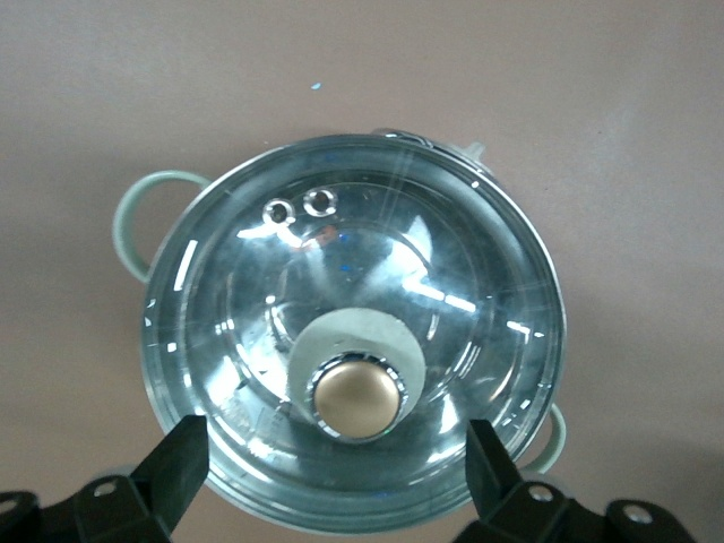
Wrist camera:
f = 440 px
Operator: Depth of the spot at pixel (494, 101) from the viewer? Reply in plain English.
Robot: From where the picture was taken, the spot at pixel (494, 101) is about 35.1 centimeters away.
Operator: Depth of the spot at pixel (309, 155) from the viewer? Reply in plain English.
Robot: From where the picture was taken, the spot at pixel (309, 155) is about 22.6 centimeters away.
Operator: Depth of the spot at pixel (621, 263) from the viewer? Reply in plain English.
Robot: From where the picture was taken, the spot at pixel (621, 263) is about 38.3 centimeters away.
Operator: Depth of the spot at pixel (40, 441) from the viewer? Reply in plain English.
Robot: From where the picture was taken, the spot at pixel (40, 441) is about 39.9 centimeters away.
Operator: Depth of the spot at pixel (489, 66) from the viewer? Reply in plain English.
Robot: From where the picture was taken, the spot at pixel (489, 66) is about 34.5 centimeters away.
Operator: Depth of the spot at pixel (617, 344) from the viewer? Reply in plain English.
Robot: From where the picture was taken, the spot at pixel (617, 344) is about 39.9 centimeters away.
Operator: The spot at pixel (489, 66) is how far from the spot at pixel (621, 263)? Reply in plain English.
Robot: Taking depth into account, the spot at pixel (621, 263) and the spot at pixel (489, 66) are 20.4 centimeters apart.
